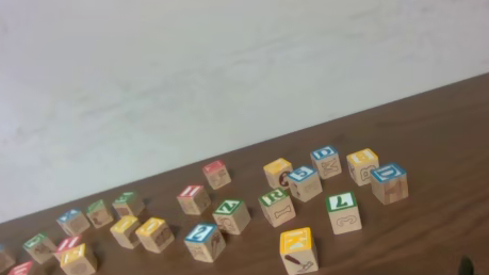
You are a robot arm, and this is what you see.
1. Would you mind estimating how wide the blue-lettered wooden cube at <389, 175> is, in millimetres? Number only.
37
